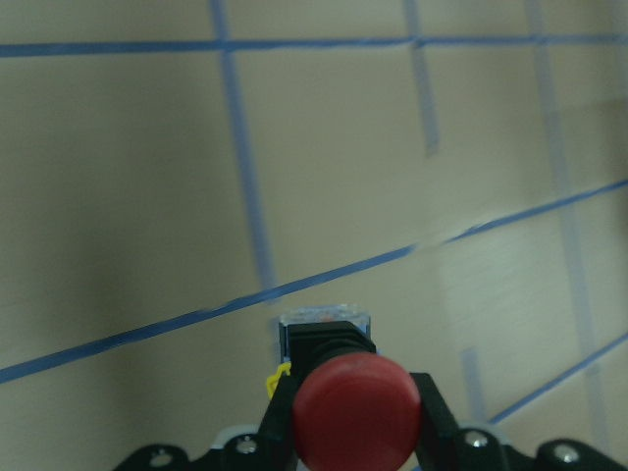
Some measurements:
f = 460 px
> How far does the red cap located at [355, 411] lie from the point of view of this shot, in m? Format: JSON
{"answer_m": 0.122}
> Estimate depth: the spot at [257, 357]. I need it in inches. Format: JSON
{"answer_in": 15.8}
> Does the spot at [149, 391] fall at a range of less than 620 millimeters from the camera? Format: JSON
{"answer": true}
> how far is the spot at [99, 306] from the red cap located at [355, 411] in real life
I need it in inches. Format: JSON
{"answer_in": 11.4}
